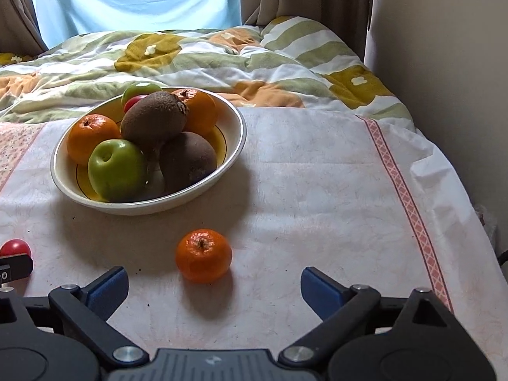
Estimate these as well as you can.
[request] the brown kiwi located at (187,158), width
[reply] about 1.9 inches
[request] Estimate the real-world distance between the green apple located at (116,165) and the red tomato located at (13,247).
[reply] about 4.6 inches
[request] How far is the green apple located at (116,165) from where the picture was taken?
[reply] about 8.8 inches
